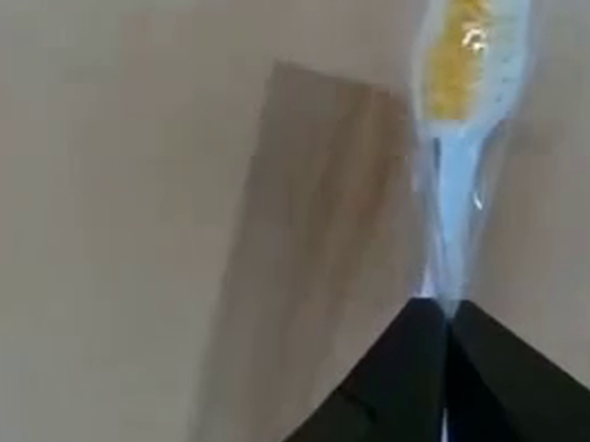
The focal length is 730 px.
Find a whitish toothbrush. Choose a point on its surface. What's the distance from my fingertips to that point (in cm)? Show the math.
Where the fingertips would meet: pixel (442, 328), depth ≈ 10.9 cm
Whitish toothbrush: pixel (469, 62), depth ≈ 10.9 cm
Ahead = object depth - fingertip depth = 10.9 - 10.9 = 0.0 cm
Right of the fingertips ≈ 0.4 cm
Down from the fingertips ≈ -4.0 cm
Straight-line distance = √(ahead² + right² + down²) = √(0.0² + 0.4² + (-4.0)²) = 4.0 cm
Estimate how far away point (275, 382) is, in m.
0.125
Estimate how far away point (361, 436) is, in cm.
6.5
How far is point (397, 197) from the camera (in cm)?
11.5
